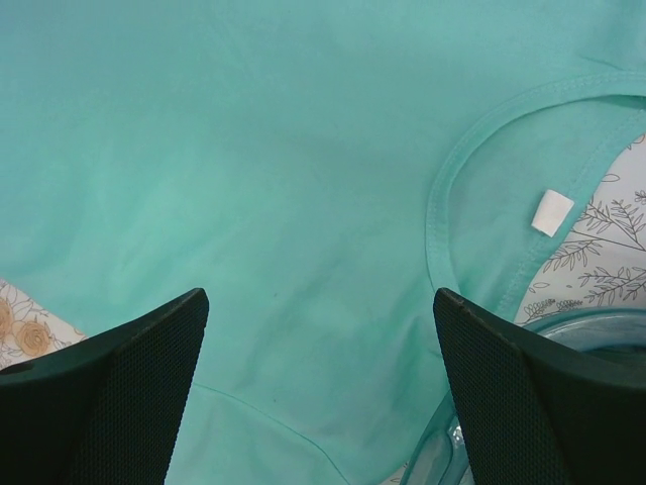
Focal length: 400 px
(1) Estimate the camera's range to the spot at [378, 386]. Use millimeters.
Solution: About 258mm.
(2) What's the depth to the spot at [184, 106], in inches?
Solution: About 11.0in.
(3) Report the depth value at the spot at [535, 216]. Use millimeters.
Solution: About 244mm.
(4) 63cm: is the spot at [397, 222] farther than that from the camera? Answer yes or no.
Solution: No.
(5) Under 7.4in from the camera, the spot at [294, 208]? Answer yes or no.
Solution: No.
